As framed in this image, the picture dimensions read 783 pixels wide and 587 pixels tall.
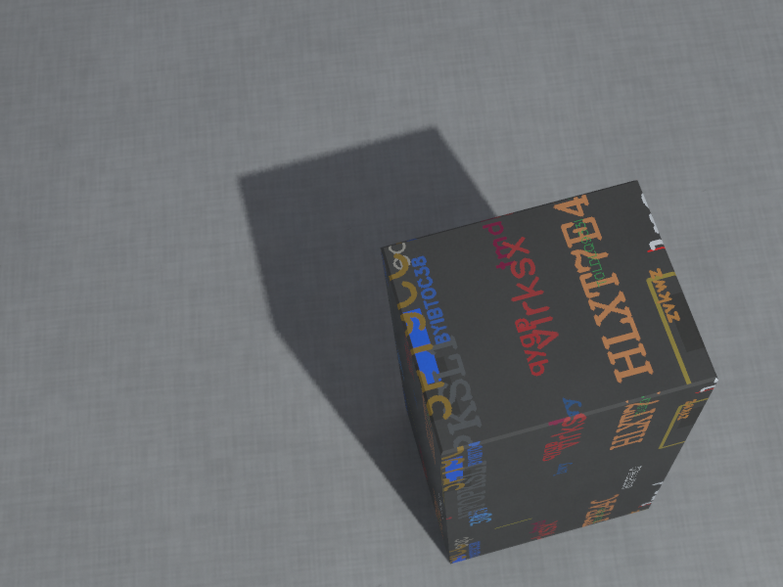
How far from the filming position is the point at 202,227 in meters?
0.514

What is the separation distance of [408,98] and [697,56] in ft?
0.427

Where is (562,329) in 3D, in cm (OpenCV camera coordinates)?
(4.7, 1.0, 33.1)

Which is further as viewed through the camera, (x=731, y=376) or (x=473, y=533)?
(x=731, y=376)

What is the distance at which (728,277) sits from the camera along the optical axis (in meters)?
0.489

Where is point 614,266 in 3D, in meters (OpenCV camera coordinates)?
(0.063, -0.008, 0.337)

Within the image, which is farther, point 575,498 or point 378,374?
point 378,374

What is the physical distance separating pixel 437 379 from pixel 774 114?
0.266m

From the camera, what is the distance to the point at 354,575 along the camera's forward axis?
0.449 meters

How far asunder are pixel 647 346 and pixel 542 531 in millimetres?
134

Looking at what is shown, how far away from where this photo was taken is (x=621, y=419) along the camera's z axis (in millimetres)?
332

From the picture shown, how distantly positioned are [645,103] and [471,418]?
252 millimetres

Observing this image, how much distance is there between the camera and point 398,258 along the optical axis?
34.3 cm

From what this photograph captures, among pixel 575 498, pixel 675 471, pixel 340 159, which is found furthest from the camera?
pixel 340 159

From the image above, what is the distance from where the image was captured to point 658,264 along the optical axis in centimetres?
33.7

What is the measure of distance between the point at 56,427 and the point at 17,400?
21mm

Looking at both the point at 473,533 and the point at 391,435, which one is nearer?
the point at 473,533

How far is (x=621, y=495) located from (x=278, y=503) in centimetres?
13.2

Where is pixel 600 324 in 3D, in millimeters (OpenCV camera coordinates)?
(58, 9, 331)

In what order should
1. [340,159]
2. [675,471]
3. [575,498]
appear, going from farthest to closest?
[340,159]
[675,471]
[575,498]

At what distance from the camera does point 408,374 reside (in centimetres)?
37.8

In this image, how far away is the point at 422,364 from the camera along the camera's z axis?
0.329 m

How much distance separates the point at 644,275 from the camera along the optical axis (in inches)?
13.22
